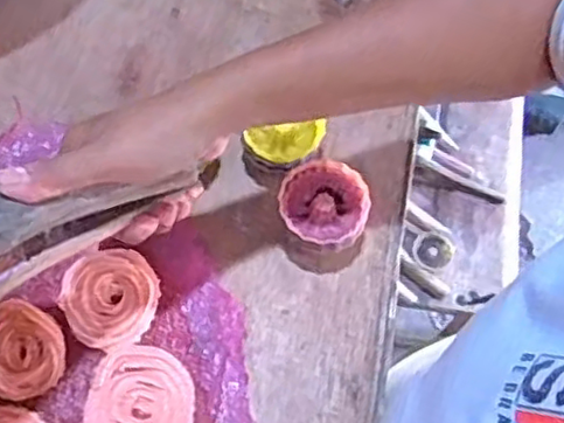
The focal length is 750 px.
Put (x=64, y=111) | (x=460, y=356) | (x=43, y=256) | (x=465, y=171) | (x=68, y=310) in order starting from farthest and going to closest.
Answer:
(x=465, y=171) → (x=64, y=111) → (x=68, y=310) → (x=43, y=256) → (x=460, y=356)

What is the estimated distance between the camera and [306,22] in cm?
63.6

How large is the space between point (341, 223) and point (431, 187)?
71.2 cm

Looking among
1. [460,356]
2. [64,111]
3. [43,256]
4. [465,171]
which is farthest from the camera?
[465,171]

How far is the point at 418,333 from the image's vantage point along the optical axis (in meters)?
1.425

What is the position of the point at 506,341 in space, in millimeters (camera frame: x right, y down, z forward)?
(101, 59, 348)

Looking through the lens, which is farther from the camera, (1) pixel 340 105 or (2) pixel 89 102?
(2) pixel 89 102

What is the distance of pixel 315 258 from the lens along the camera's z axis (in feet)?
1.841

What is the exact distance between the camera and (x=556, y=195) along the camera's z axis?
1.527m

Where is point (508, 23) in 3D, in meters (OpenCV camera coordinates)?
(0.128, -0.106, 0.434)

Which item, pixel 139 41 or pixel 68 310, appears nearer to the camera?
pixel 68 310

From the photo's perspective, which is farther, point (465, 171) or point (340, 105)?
point (465, 171)

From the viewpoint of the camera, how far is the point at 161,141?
40.2 centimetres

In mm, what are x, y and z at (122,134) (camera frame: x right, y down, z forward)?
(-86, -41, 402)

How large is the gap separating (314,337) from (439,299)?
651mm

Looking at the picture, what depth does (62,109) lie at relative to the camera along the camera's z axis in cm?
60.6

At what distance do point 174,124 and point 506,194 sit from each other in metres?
0.895

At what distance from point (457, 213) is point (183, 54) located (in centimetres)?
67.9

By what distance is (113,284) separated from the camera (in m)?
0.533

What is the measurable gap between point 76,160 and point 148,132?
4.1 cm

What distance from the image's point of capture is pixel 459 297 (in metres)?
1.149

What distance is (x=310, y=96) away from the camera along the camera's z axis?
42.9cm

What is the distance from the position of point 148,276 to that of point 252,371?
10.0cm
